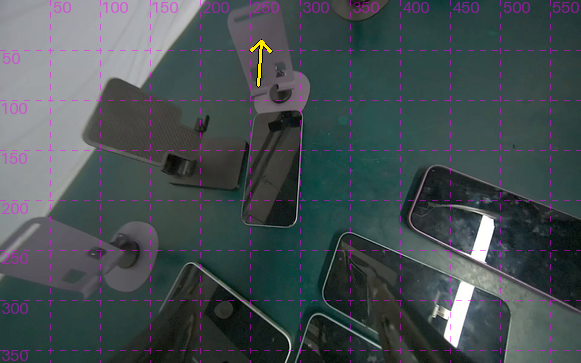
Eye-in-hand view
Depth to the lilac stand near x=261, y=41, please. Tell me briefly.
I'd say 219 mm.
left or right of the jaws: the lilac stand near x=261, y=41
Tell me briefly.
Left.
